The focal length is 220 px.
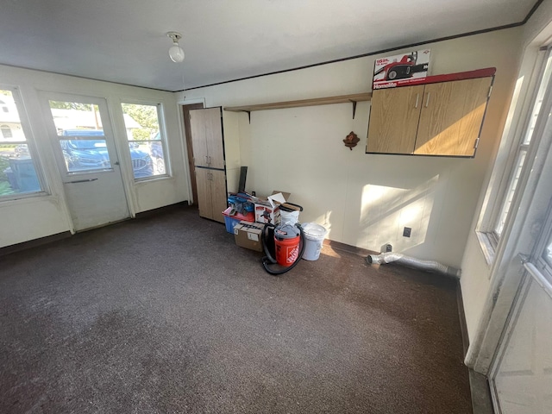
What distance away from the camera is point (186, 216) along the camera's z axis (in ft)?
14.8

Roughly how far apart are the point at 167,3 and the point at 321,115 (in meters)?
1.94

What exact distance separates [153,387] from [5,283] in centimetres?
245

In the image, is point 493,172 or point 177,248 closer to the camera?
point 493,172

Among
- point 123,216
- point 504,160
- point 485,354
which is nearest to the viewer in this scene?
point 485,354

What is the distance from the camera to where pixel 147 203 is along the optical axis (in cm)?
452

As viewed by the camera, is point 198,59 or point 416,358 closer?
point 416,358

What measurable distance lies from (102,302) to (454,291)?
11.6 feet

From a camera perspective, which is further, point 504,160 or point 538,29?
point 504,160

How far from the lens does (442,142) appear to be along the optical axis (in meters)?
1.95

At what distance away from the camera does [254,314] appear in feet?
6.58

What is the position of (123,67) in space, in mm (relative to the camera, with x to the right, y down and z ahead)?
(-2015, -1844, 2932)

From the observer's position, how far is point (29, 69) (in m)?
2.94

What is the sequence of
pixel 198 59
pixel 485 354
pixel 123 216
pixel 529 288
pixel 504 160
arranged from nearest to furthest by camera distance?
pixel 529 288 < pixel 485 354 < pixel 504 160 < pixel 198 59 < pixel 123 216

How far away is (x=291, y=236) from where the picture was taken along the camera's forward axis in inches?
100

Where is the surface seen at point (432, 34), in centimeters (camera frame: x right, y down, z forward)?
(142, -156, 200)

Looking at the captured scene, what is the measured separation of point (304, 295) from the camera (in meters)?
2.24

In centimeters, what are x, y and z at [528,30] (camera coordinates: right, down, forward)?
(187, -131, 164)

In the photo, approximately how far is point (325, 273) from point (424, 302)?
3.20 ft

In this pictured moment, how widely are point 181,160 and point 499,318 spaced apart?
528cm

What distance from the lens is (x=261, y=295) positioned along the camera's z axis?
2.24 metres

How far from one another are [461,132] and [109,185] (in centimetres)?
500

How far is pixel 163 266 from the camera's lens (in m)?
2.75
